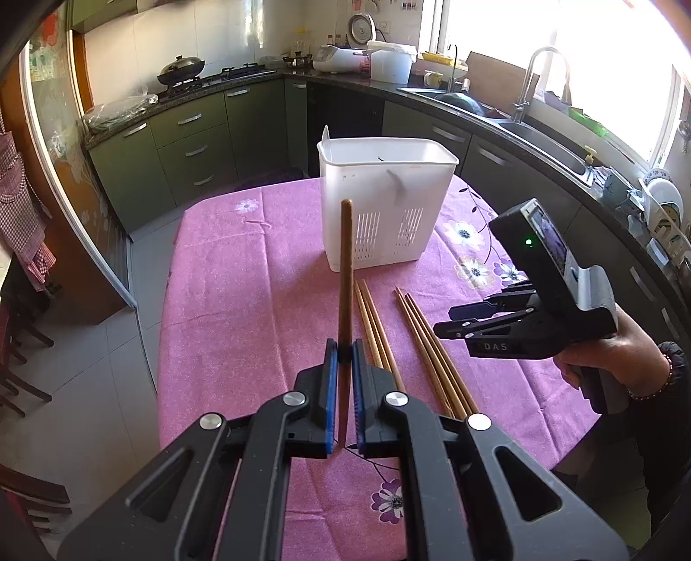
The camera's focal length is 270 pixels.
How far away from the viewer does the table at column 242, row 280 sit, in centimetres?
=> ~32.9 centimetres.
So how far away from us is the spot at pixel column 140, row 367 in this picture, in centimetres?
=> ~89.2 centimetres.
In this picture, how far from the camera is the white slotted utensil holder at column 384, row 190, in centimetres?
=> ~24.9 centimetres.
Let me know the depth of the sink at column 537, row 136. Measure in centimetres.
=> ~75.0 centimetres.
